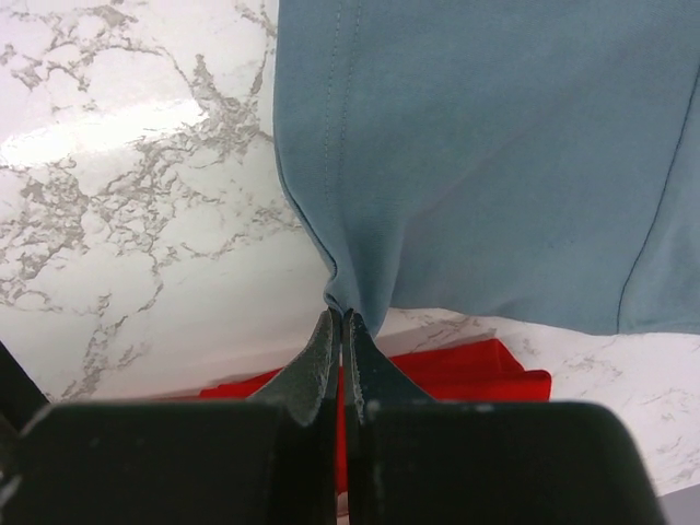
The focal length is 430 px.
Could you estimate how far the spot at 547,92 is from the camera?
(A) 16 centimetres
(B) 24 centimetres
(A)
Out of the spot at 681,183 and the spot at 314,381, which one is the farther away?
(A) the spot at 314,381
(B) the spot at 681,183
(B)
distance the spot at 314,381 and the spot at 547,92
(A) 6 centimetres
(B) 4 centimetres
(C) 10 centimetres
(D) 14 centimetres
(D)
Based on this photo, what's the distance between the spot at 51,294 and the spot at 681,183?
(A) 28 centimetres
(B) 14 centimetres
(A)
